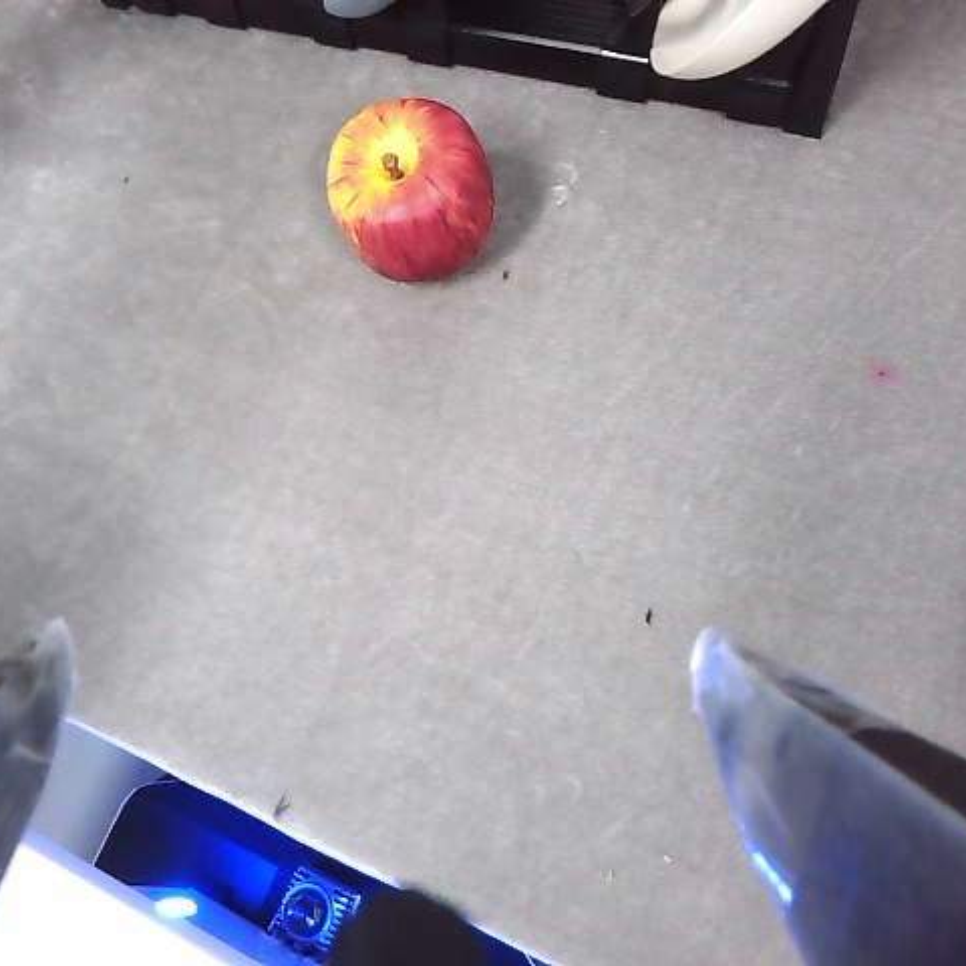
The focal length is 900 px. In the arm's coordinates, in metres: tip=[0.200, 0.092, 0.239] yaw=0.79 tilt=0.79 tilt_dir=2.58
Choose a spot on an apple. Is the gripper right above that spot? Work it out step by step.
Apple: pixel (407, 176)
Where the gripper would land: (510, 781)
Error right in the image ≈ -0.028 m
Error up in the image ≈ 0.229 m
Image right, in the arm's axes = (cos(yaw), sin(yaw)) = (cos(0.79), sin(0.79)) = (0.704, 0.710)
Image up, in the arm's axes = (-sin(yaw), cos(yaw)) = (-0.710, 0.704)
Move = error right · image right + error up · image up = -0.028 · (0.704, 0.710) + 0.229 · (-0.710, 0.704) = (-0.182, 0.141) m
New position = tip + move = (0.200, 0.092) + (-0.182, 0.141) = (0.018, 0.233) m
Length of the move = √((-0.182)² + 0.141²) = 0.230 m
Lined up (within 0.02 m)? 0.230 ≥ 0.02, so no
